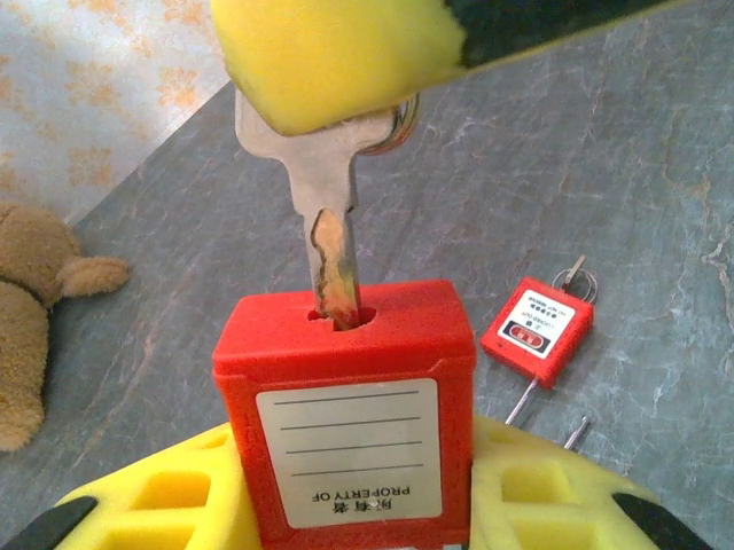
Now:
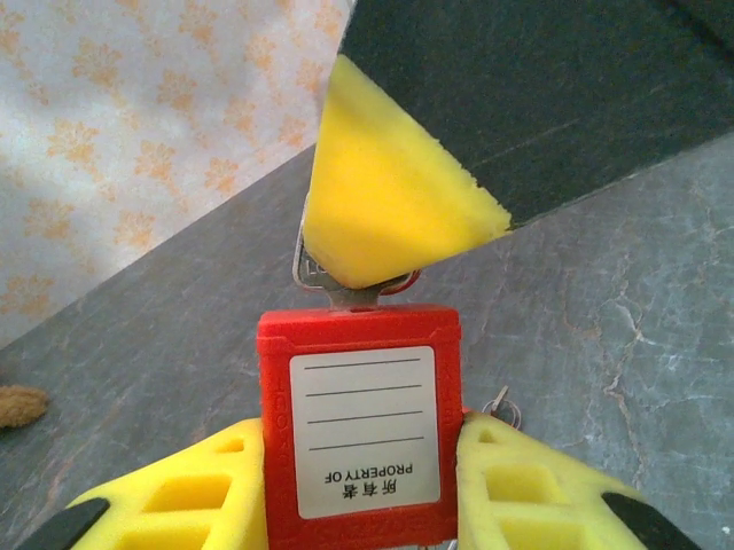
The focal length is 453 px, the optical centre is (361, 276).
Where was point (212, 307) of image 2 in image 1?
[265, 170]
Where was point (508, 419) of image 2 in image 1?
[582, 290]
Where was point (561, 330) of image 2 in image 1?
[657, 187]
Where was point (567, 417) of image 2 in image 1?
[651, 289]
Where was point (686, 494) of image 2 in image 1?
out of view
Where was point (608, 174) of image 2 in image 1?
moved
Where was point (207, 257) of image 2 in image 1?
hidden
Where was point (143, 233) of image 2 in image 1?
[187, 90]
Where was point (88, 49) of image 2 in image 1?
out of view
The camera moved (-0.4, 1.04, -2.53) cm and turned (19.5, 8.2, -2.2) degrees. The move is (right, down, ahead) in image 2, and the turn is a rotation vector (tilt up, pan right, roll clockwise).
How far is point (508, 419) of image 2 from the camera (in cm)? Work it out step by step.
Match in image 1: (582, 290)
Lens distortion: small
With the camera's turn undone = (582, 290) rotated by (-19.5, -8.2, 2.2) degrees = (515, 454)
Shift in y = 454 − 419 = 35 px
Pixels from centre = 454 − 276 = 178 px
Depth = (focal length × move down − pixels from centre × move ahead) / shift = (453 × 1.04 − 178 × (-2.53)) / 35 = (471.12 − (-450.34)) / 35 = 921.46 / 35 = 26.3 cm
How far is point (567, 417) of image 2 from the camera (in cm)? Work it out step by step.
Match in image 1: (651, 289)
Lens distortion: small
With the camera's turn undone = (651, 289) rotated by (-19.5, -8.2, 2.2) degrees = (580, 454)
Shift in y = 454 − 417 = 37 px
Pixels from centre = 454 − 276 = 178 px
Depth = (focal length × move down − pixels from centre × move ahead) / shift = (453 × 1.04 − 178 × (-2.53)) / 37 = (471.12 − (-450.34)) / 37 = 921.46 / 37 = 24.9 cm
